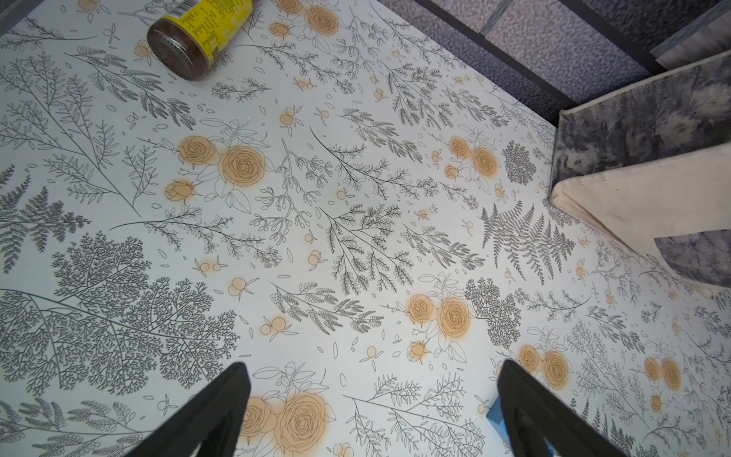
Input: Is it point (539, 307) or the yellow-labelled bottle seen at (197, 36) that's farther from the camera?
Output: Point (539, 307).
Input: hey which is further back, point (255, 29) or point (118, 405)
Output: Point (255, 29).
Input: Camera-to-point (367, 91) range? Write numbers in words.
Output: Thirty-one centimetres.
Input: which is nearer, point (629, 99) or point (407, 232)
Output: Point (407, 232).
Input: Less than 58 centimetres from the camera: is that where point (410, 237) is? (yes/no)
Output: Yes.
